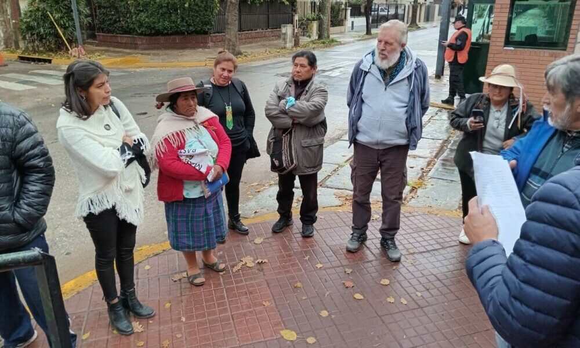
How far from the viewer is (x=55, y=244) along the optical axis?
4492mm

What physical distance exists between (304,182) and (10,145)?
2.57m

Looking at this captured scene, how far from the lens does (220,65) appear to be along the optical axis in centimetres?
397

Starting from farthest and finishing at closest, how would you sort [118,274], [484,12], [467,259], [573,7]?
1. [484,12]
2. [573,7]
3. [118,274]
4. [467,259]

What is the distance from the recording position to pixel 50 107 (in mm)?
9914

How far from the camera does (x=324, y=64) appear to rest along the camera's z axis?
58.1ft

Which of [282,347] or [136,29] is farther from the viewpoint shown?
[136,29]

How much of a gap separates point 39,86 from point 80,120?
11213 mm

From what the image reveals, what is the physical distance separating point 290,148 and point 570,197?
9.83 feet

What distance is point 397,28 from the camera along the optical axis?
3.69m

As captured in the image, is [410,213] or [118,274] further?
[410,213]

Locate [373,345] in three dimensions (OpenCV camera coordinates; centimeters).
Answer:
(57, 117, 300)

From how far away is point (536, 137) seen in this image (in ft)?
7.40

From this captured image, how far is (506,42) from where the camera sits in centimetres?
786

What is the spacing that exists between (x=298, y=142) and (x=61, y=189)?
3456 mm

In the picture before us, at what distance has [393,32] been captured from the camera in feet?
12.1

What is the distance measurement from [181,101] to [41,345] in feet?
6.43

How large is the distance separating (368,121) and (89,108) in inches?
88.6

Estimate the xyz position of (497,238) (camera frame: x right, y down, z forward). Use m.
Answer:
(0.82, 0.25, 1.73)

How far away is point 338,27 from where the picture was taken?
34344mm

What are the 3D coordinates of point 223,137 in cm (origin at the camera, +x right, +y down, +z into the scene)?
(-56, -30, 366)

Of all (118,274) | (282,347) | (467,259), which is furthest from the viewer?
(118,274)

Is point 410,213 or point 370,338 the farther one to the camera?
point 410,213
